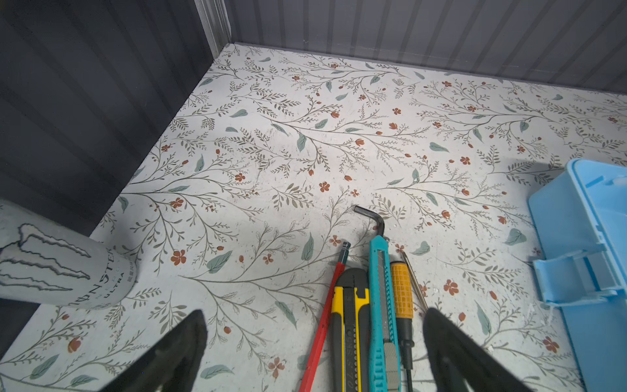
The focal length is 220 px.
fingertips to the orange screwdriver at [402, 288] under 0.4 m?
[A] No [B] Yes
B
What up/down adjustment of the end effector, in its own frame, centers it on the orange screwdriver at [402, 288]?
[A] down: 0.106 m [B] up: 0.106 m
A
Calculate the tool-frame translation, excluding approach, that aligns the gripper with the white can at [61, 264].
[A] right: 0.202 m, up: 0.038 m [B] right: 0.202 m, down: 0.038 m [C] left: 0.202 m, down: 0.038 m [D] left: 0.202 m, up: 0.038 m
C
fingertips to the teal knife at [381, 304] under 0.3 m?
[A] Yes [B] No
A
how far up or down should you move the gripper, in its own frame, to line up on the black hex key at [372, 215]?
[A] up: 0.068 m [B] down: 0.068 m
B
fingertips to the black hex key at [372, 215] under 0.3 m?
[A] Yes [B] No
A
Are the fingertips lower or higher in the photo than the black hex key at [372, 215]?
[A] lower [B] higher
A
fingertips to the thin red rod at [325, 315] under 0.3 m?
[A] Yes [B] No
A
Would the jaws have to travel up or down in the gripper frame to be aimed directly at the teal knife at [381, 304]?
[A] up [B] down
B
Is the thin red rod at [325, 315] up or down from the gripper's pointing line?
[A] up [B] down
B
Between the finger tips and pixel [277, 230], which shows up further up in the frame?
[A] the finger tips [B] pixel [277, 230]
B
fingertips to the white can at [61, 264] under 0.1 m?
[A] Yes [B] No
B
